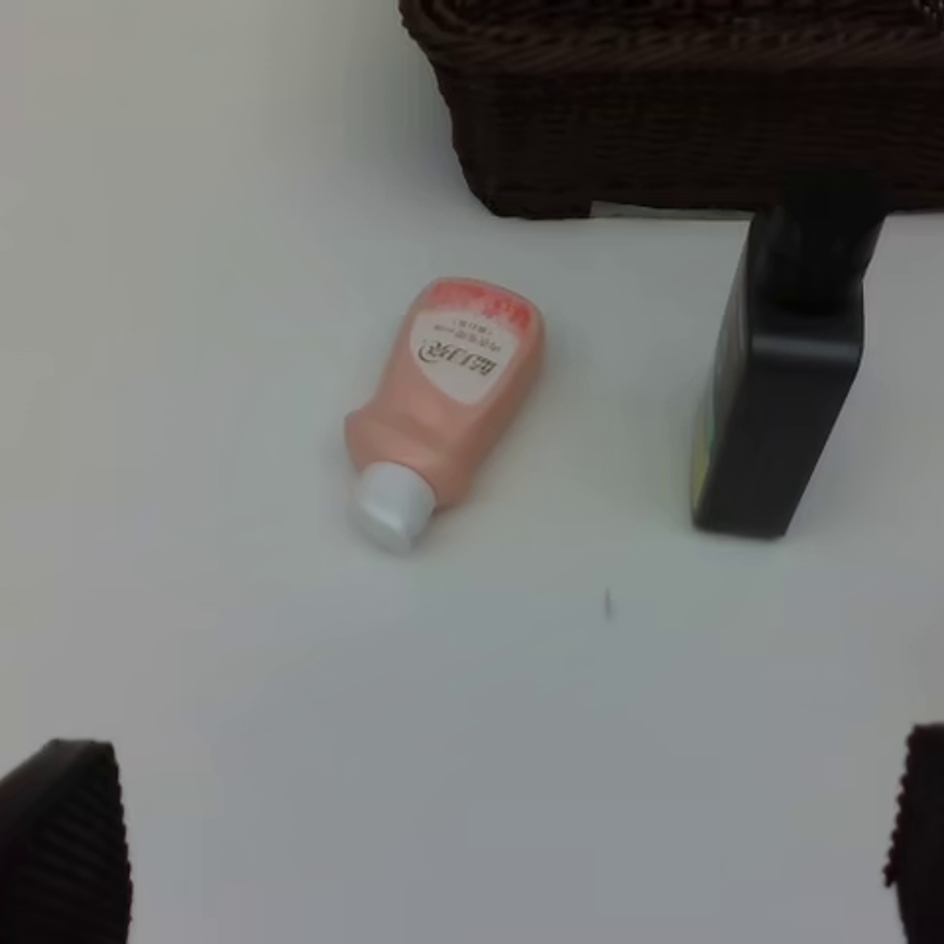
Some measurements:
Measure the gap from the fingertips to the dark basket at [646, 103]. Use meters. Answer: 0.392
